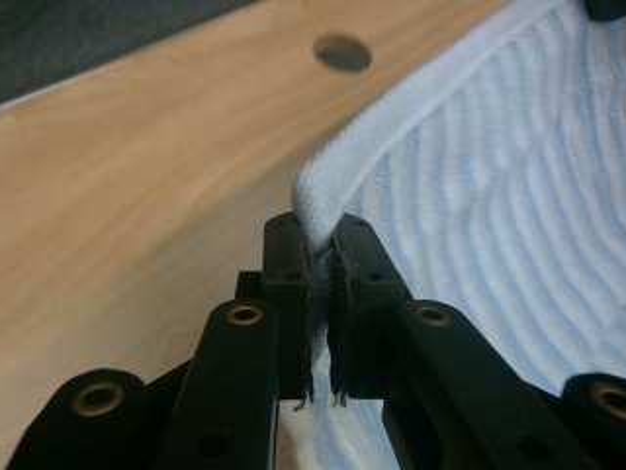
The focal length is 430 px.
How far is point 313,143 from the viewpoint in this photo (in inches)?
11.40

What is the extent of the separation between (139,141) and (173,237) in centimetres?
7.3

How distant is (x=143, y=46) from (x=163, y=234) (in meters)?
0.16

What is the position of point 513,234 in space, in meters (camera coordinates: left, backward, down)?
(-0.124, -0.276, -0.001)

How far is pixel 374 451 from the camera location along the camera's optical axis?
199 mm

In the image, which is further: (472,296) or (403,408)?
(472,296)

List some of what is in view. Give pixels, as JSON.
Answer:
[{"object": "towel", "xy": [486, 185]}]

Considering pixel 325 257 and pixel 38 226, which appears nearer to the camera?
pixel 325 257

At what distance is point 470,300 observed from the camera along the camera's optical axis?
0.25 m

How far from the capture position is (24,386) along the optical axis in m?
0.18

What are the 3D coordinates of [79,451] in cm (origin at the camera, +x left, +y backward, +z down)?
(2.8, -4.8, 2.6)

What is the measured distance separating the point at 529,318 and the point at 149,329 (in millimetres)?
212

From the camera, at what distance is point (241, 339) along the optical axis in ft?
0.22

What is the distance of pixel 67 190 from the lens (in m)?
0.23

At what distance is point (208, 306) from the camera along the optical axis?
0.724 feet

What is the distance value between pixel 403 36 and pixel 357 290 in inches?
13.61

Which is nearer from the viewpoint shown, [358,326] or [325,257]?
[358,326]

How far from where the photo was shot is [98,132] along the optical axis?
0.26m
